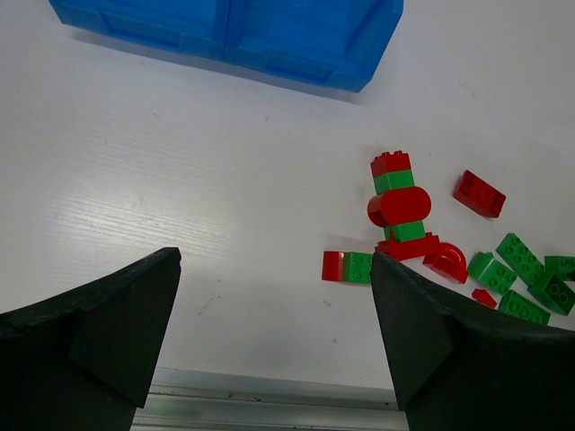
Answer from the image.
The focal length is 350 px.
Is the green brick @ column 512, row 249 positioned less than 0.2 metres from the arm's fingertips? Answer in JSON.
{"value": false}
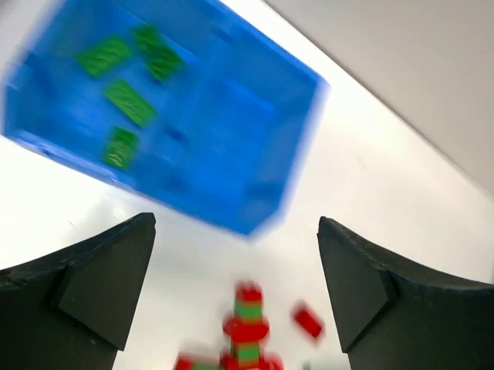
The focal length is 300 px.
Is the green brick @ column 120, row 94 positioned less than 0.2 metres from the arm's fingertips? Answer in JSON.
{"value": false}
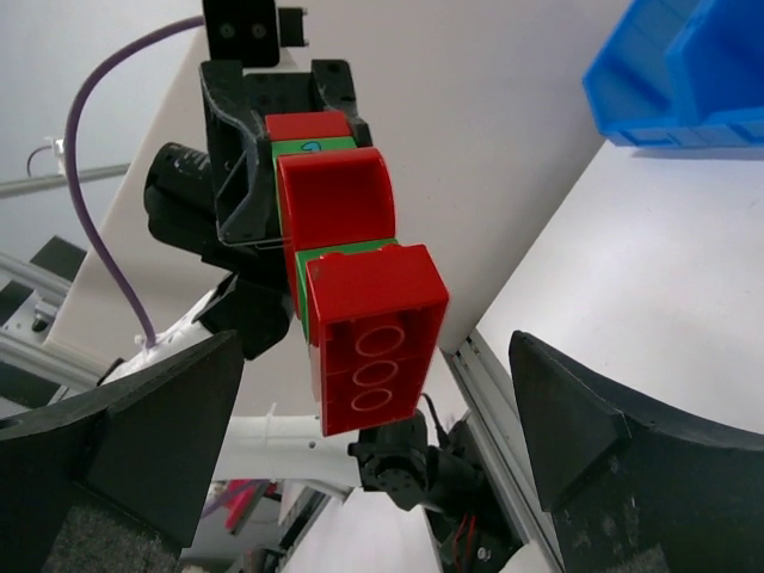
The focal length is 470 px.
Is the blue bin @ column 675, row 80 positioned less than 0.8 metres from the arm's fingertips? Answer in JSON.
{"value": true}
